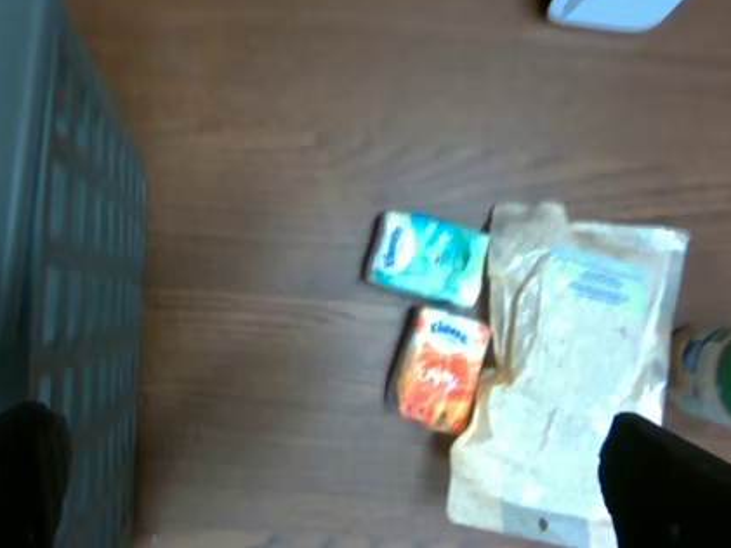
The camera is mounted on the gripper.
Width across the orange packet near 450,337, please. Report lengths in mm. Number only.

54

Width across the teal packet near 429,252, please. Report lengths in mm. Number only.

52

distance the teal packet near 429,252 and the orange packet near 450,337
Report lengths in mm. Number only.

59

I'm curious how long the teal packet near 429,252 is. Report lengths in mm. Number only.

74

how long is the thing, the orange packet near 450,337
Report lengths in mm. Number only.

76

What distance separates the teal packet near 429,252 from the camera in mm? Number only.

384

